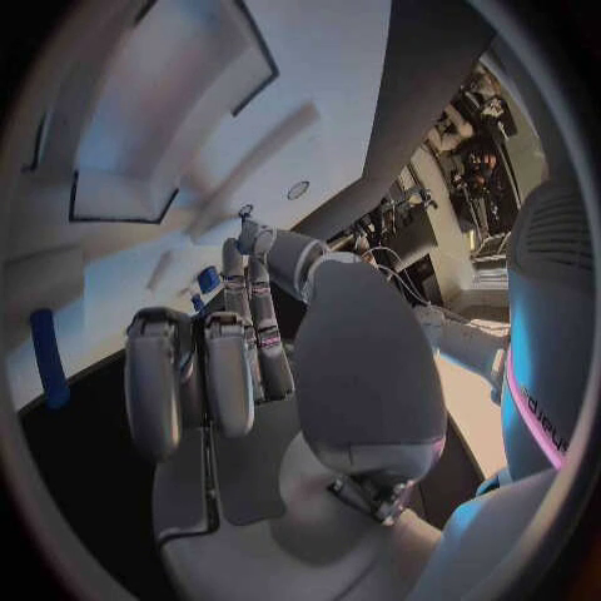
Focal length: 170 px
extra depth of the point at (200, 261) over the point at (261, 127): 8.1cm
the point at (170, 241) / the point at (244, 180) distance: 6.2cm
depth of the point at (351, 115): 8.9cm
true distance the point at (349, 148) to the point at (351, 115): 4.2cm
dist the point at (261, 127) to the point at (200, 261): 11.7cm
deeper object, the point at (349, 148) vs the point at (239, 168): the point at (349, 148)
